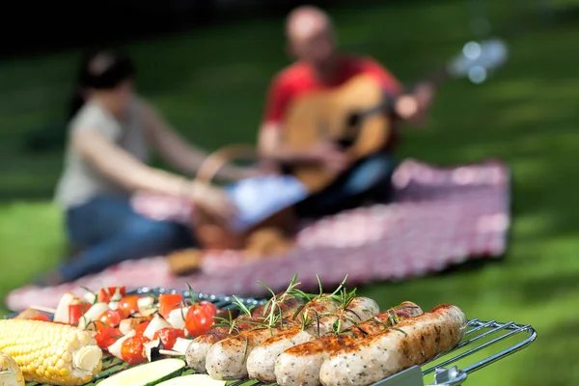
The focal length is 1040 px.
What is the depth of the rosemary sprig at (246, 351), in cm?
279.9
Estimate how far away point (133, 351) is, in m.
3.168
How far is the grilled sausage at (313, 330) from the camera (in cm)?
279.7
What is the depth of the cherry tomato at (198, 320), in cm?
326.8
